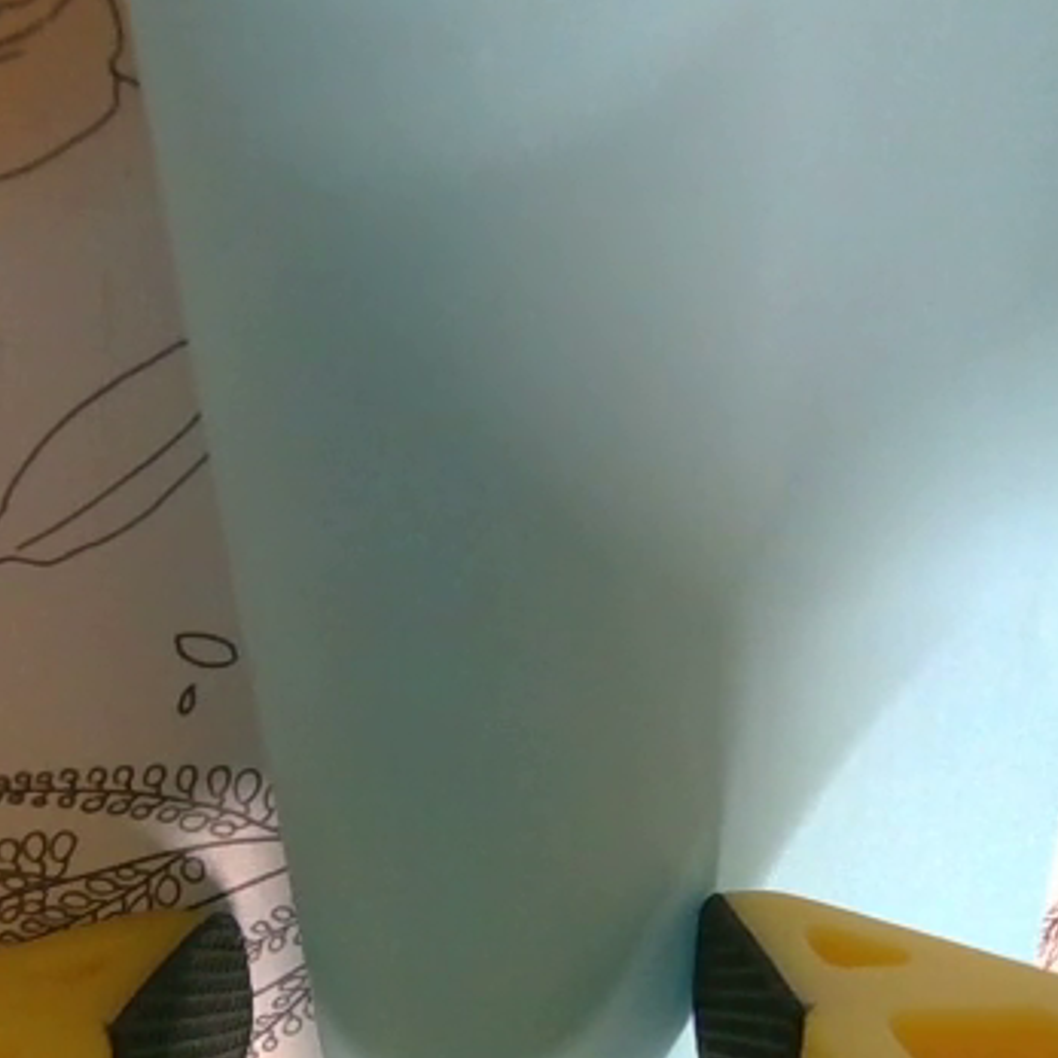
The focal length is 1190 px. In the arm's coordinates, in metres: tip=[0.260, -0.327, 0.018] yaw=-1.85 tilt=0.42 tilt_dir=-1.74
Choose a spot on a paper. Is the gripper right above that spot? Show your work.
Paper: at (672, 388)
Spot straight below the gripper: (445, 927)
Error right in the picture ≈ 0.018 m
Error up in the picture ≈ 0.044 m
Picture right, in the arm's axes = (cos(yaw), sin(yaw)) = (cos(-1.85), sin(-1.85)) = (-0.276, -0.961)
Picture up, in the arm's axes = (-sin(yaw), cos(yaw)) = (0.961, -0.276)
Move = error right · picture right + error up · picture up = 0.018 · (-0.276, -0.961) + 0.044 · (0.961, -0.276) = (0.037, -0.029) m
New position = tip + move = (0.260, -0.327) + (0.037, -0.029) = (0.297, -0.356) m
Distance to move = √(0.037² + (-0.029)²) = 0.047 m
Lined up (within 0.02 m)? 0.047 ≥ 0.02, so no
